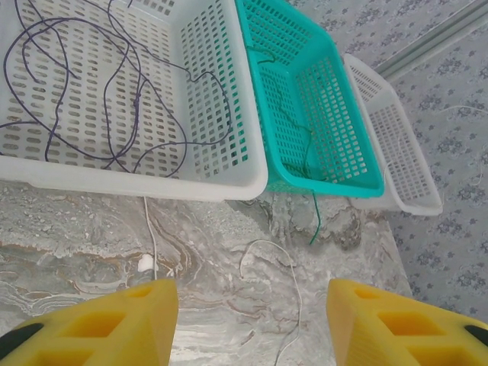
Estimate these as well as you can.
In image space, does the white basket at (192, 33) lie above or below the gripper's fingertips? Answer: Above.
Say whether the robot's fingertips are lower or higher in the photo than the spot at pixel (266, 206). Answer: Lower.
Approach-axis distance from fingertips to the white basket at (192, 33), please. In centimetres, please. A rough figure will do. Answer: 41 centimetres.
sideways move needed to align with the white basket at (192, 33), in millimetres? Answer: 85 millimetres to the left.
